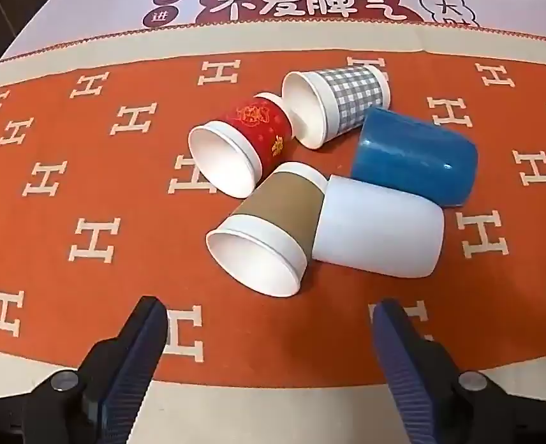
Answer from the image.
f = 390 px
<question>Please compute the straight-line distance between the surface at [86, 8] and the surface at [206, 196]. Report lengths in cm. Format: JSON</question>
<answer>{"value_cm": 49.3}</answer>
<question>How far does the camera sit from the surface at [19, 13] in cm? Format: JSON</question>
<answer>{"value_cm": 79.1}</answer>
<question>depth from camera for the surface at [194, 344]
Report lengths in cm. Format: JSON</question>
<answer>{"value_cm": 28.7}</answer>
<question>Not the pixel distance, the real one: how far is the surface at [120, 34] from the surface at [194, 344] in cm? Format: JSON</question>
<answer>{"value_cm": 45.9}</answer>
